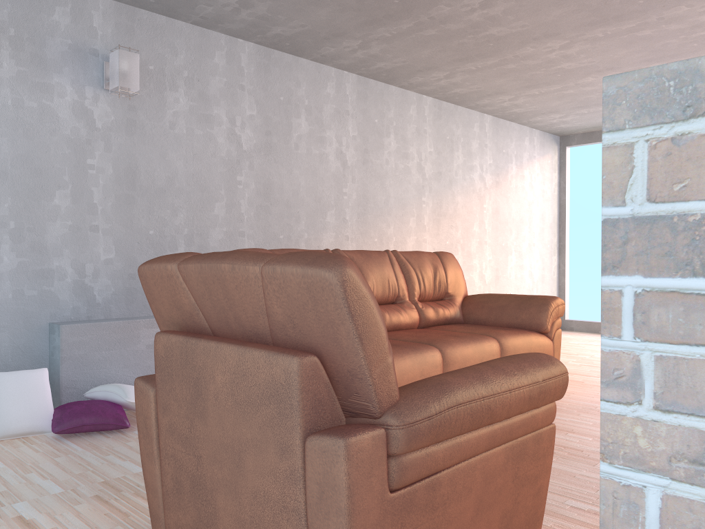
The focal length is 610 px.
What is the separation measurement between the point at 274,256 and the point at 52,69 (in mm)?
2812

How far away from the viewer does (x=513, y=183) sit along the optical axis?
700 centimetres

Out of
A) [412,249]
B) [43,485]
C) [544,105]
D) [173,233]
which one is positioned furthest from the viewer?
[544,105]

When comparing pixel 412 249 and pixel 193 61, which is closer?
pixel 193 61

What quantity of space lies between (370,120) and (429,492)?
433cm

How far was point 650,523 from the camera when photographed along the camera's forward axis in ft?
1.60

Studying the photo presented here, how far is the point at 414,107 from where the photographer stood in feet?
18.8

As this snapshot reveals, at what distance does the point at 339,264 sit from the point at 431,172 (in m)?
4.87

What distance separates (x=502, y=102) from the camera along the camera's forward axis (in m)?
6.13

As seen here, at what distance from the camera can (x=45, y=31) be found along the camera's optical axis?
11.3 ft

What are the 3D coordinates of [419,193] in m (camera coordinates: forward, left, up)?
(5.81, -0.64, 0.67)

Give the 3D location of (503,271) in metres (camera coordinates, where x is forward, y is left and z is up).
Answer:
(6.87, -1.70, -0.07)

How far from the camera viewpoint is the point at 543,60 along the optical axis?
15.8 ft

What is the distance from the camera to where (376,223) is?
5390 mm

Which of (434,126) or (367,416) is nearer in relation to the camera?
(367,416)

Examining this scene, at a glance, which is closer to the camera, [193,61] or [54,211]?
[54,211]

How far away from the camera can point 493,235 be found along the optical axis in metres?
6.72

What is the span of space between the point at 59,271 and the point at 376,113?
2.99 metres

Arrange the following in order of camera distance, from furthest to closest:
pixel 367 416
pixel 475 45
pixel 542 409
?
pixel 475 45, pixel 542 409, pixel 367 416

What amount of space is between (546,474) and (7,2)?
3.52 m

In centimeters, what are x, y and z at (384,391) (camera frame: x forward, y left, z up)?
(128, -7, -27)

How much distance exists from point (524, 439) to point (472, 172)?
16.5ft

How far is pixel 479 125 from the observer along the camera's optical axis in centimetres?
651
